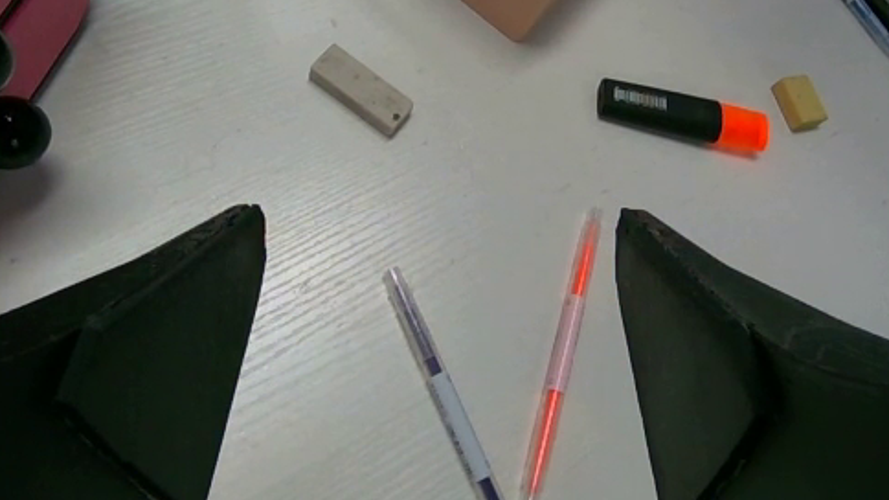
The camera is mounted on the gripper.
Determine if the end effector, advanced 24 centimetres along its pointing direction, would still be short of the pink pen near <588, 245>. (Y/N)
N
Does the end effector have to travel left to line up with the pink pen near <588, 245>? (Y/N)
N
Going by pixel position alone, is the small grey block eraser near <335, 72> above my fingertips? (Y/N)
Y.
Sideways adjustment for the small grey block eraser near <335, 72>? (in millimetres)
From here, 62 millimetres to the left.
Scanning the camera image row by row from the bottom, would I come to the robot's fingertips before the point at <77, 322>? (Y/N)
N.
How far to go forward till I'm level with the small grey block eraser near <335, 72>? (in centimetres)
18.3 centimetres.
